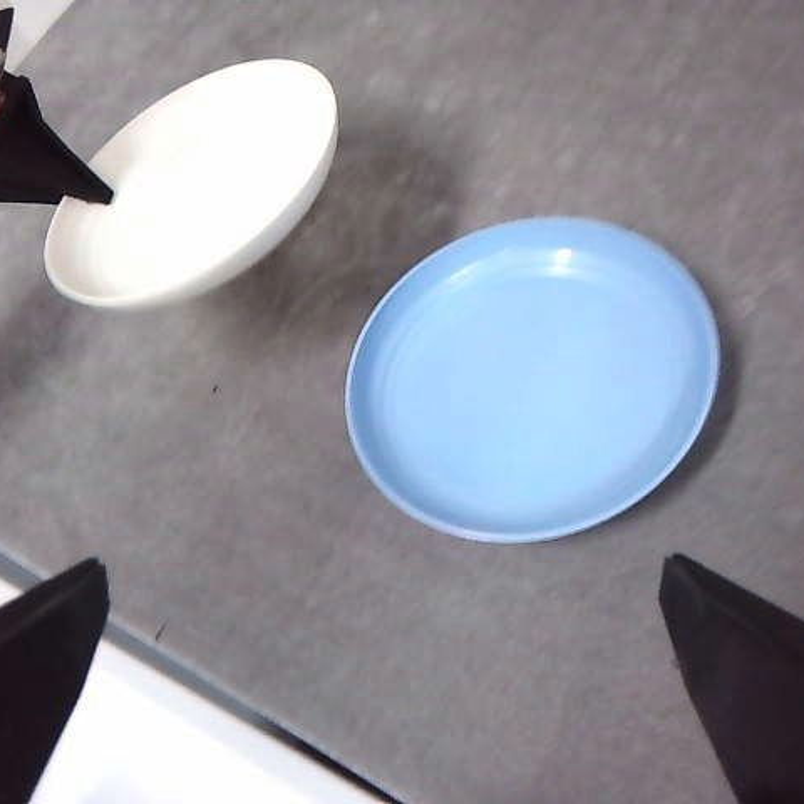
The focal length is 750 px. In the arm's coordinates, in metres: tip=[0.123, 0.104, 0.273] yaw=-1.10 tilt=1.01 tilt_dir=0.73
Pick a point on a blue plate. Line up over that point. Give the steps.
Blue plate: pixel (533, 377)
Going straight down, the gripper lands at: (606, 783)
Gap right in the image ≈ -0.007 m
Gap up in the image ≈ 0.201 m
Image right, in the arm's axes = (cos(yaw), sin(yaw)) = (cos(-1.10), sin(-1.10)) = (0.454, -0.891)
Image up, in the arm's axes = (-sin(yaw), cos(yaw)) = (0.891, 0.454)
Move = gap right × image right + gap up × image up = -0.007 × (0.454, -0.891) + 0.201 × (0.891, 0.454) = (0.176, 0.097) m
Target = tip + move = (0.123, 0.104) + (0.176, 0.097) = (0.299, 0.201) m
Distance to move = √(0.176² + 0.097²) = 0.201 m
Lined up already (within 0.02 m)? 0.201 ≥ 0.02, so no
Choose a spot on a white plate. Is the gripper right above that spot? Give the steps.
White plate: pixel (196, 180)
Going straight down, the gripper lands at: (606, 783)
Gap right in the image ≈ -0.187 m
Gap up in the image ≈ 0.336 m
Image right, in the arm's axes = (cos(yaw), sin(yaw)) = (cos(-1.10), sin(-1.10)) = (0.454, -0.891)
Image up, in the arm's axes = (-sin(yaw), cos(yaw)) = (0.891, 0.454)
Move = gap right × image right + gap up × image up = -0.187 × (0.454, -0.891) + 0.336 × (0.891, 0.454) = (0.214, 0.319) m
Target = tip + move = (0.123, 0.104) + (0.214, 0.319) = (0.337, 0.423) m
Distance to move = √(0.214² + 0.319²) = 0.384 m
Lined up (within 0.02 m)? 0.384 ≥ 0.02, so no
